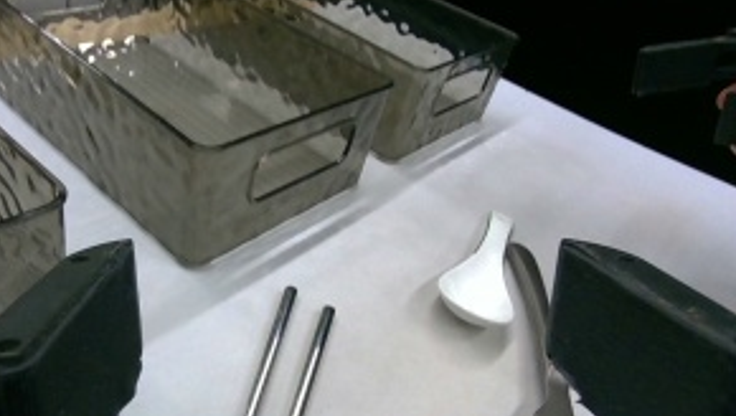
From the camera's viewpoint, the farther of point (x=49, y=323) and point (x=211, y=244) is point (x=211, y=244).
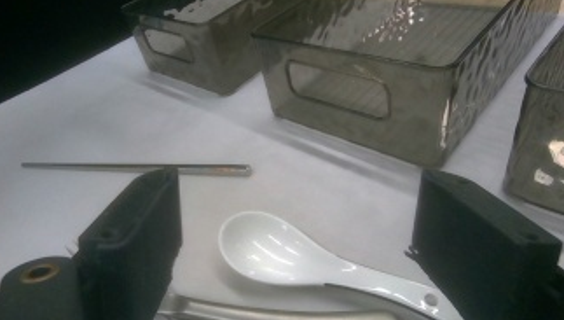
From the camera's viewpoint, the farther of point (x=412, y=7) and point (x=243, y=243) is point (x=412, y=7).
